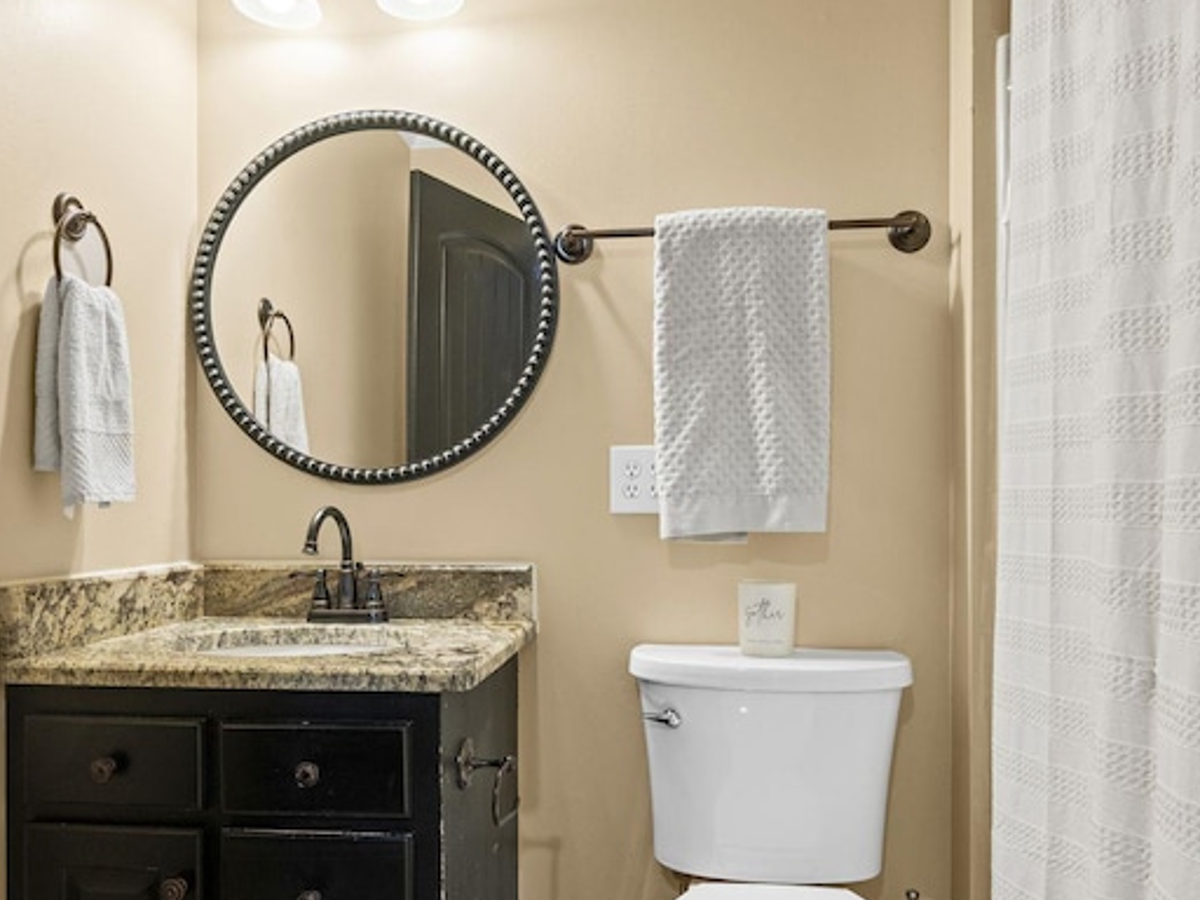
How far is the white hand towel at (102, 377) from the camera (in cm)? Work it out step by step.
Opposite edges: (90, 282), (96, 507)
True size ≈ 34.1 cm
Size in the image = √((96 − 90)² + (507 − 282)²) = 225 px
Focal length ≈ 1060 px
Distance from the camera = focal length × true size ÷ size in the image = 1060 × 34.1 ÷ 225 = 160.6 cm
